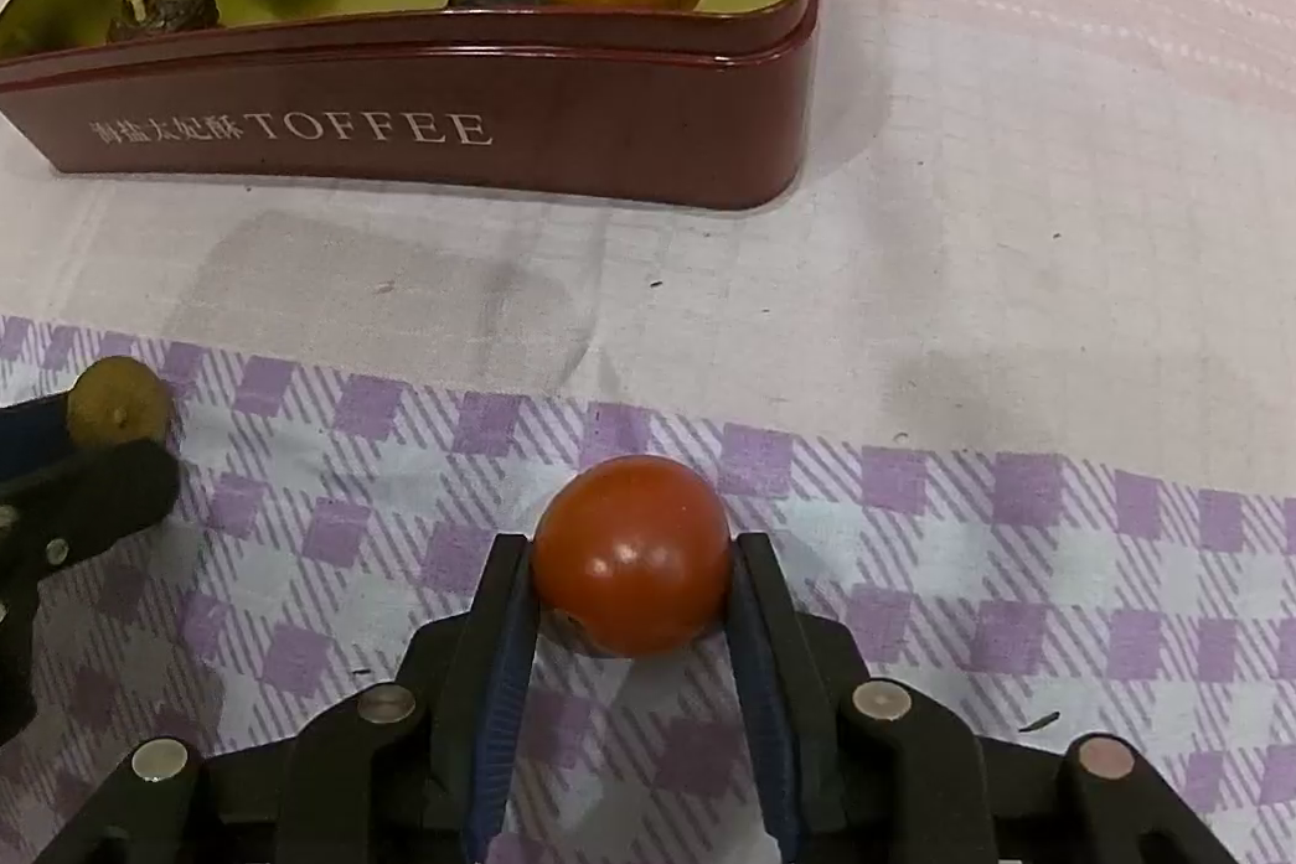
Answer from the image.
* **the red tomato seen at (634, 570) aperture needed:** 2.9 cm
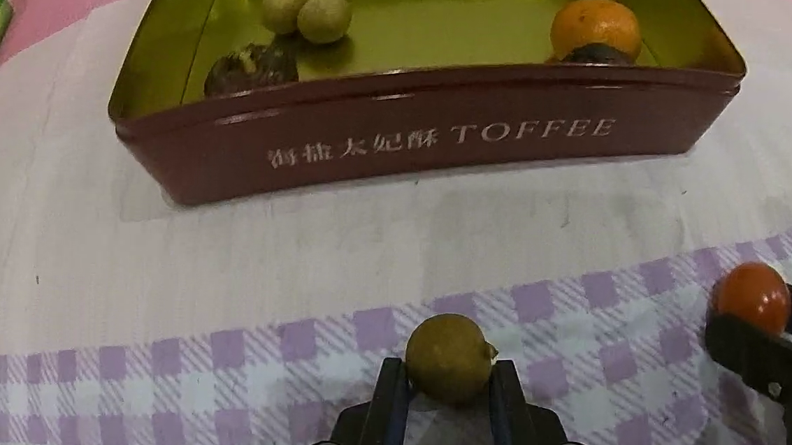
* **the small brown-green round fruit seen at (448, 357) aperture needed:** 2.4 cm
